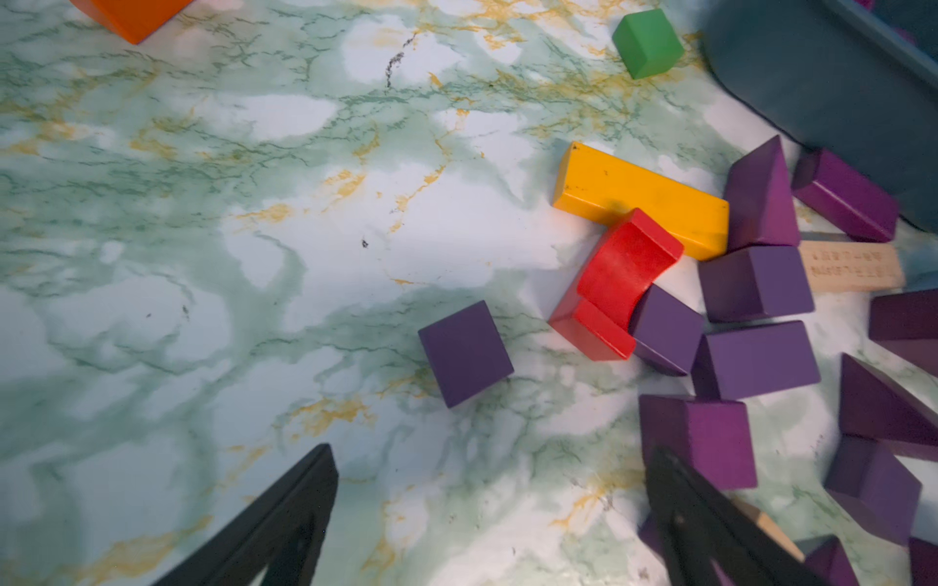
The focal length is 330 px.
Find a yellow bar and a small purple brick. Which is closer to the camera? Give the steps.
Yellow bar: pixel (604, 186), depth ≈ 16.2 cm
Small purple brick: pixel (832, 188), depth ≈ 19.6 cm
Compare the depths: 16.2 < 19.6
Closer to the camera: yellow bar
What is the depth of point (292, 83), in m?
0.157
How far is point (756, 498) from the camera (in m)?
0.156
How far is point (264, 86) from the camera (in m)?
0.154
